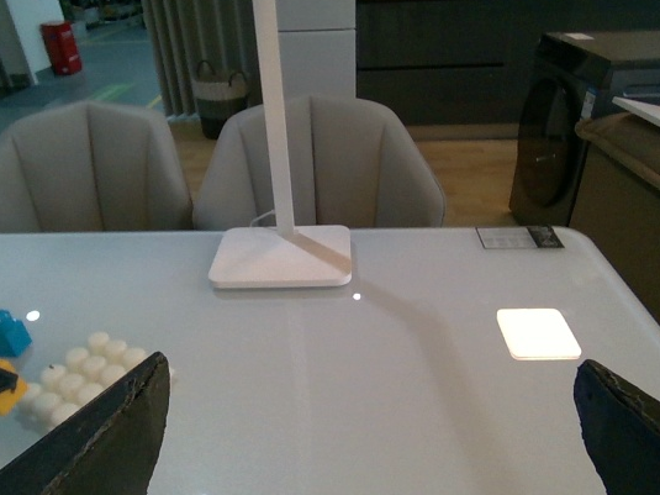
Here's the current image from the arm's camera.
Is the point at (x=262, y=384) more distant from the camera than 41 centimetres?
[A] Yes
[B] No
A
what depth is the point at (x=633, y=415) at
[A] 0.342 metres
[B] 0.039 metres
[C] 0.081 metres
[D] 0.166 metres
C
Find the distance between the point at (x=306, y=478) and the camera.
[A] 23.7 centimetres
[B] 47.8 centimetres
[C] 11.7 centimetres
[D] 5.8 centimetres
B
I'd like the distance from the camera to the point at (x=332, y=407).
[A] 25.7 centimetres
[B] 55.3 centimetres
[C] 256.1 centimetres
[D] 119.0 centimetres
B
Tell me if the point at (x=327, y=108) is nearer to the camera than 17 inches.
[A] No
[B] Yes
A
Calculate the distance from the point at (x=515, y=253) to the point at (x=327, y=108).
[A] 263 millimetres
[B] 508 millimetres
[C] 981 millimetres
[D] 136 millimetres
B
